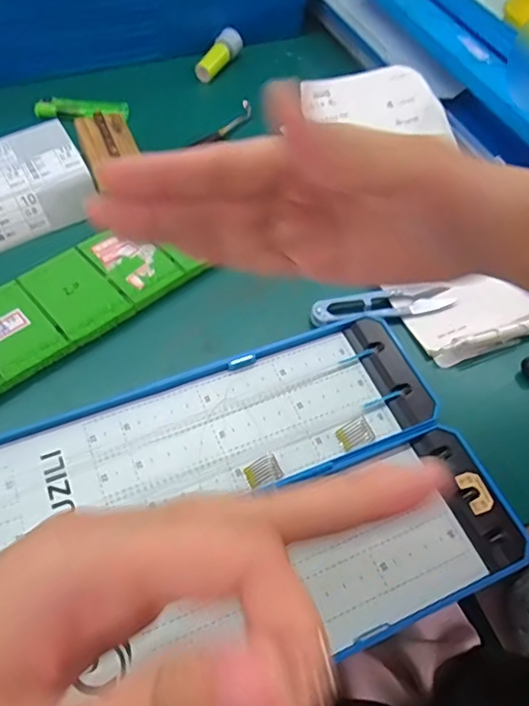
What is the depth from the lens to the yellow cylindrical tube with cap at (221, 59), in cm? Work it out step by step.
Opposite edges: (238, 32), (199, 81)
Actual size across the view ≈ 6.1 cm
Apparent size = √((238 − 199)² + (81 − 32)²) = 63 px
Focal length ≈ 540 px
Depth = focal length × actual size / apparent size = 540 × 6.1 / 63 = 52.3 cm
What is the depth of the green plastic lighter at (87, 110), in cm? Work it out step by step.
Opposite edges: (33, 108), (129, 109)
Actual size across the view ≈ 8.4 cm
Apparent size = √((129 − 33)² + (109 − 108)²) = 96 px
Depth = focal length × actual size / apparent size = 540 × 8.4 / 96 = 47.2 cm
